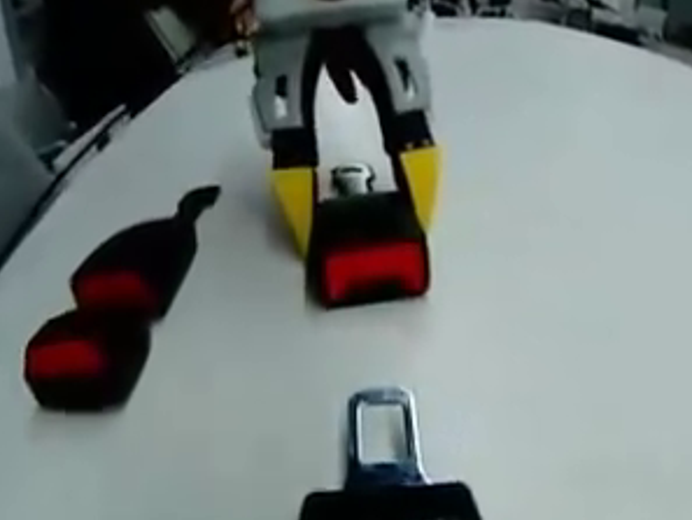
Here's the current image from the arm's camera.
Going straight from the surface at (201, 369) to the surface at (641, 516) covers 17.6 centimetres.
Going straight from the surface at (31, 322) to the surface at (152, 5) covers 107.9 centimetres.
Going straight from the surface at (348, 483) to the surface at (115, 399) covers 10.3 centimetres.
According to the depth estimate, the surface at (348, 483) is 13.8 centimetres from the camera.
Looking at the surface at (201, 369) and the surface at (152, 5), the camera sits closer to the surface at (201, 369).
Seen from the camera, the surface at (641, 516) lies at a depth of 11.8 centimetres.
